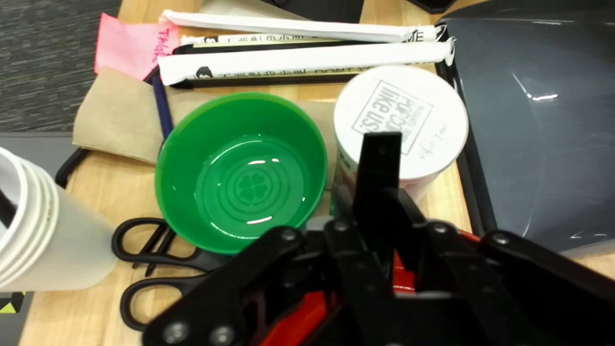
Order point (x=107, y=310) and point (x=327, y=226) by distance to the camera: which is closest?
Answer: Point (x=327, y=226).
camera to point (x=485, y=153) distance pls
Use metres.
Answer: 0.286 m.
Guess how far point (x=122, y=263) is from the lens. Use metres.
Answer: 0.280 m.
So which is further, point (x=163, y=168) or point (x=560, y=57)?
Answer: Point (x=560, y=57).
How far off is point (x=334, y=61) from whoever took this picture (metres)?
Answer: 0.304 m.
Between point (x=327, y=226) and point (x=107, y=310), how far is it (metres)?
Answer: 0.228 m.
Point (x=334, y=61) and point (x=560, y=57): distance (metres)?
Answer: 0.201 m.
